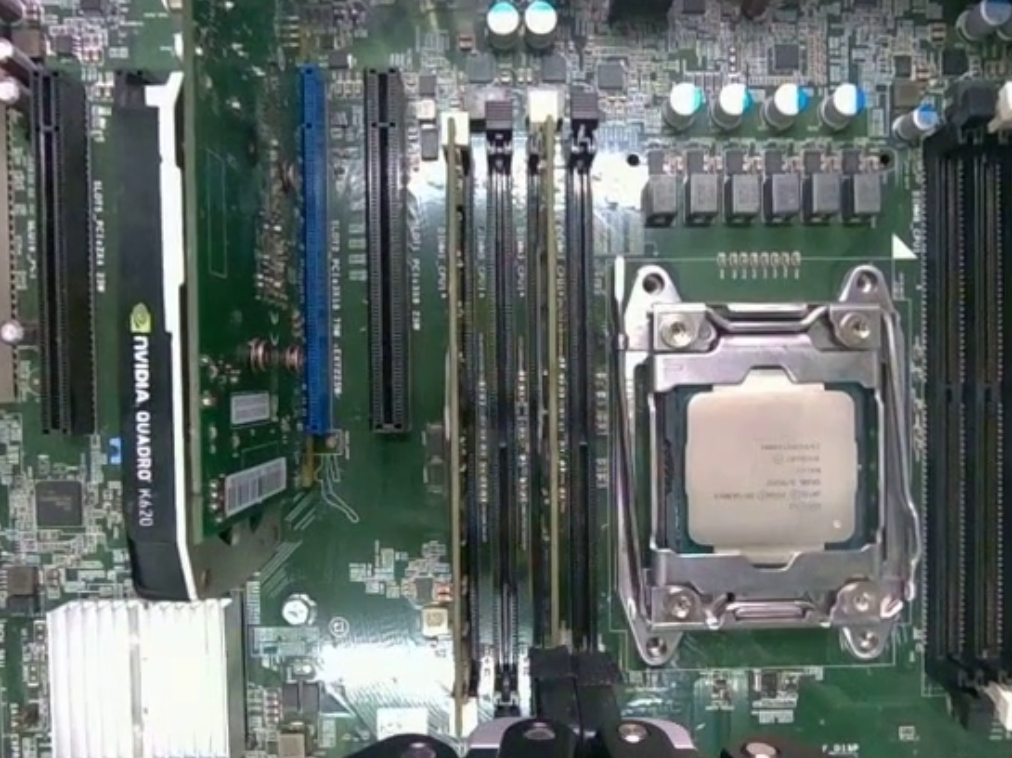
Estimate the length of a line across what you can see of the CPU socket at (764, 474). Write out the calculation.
True size ≈ 8.2 cm
Edge pixels: (760, 305), (769, 626)
Apparent size = √((769 − 760)² + (626 − 305)²) = 321 px
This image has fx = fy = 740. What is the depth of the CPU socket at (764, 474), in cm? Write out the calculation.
Depth = focal length × true size / apparent size = 740 × 8.2 / 321 = 18.9 cm
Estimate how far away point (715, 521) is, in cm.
18.5
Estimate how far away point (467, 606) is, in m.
0.188
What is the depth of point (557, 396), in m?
0.189
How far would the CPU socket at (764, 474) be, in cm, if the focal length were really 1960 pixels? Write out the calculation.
Depth = focal length × true size / apparent size = 1960 × 8.2 / 321 = 50.1 cm
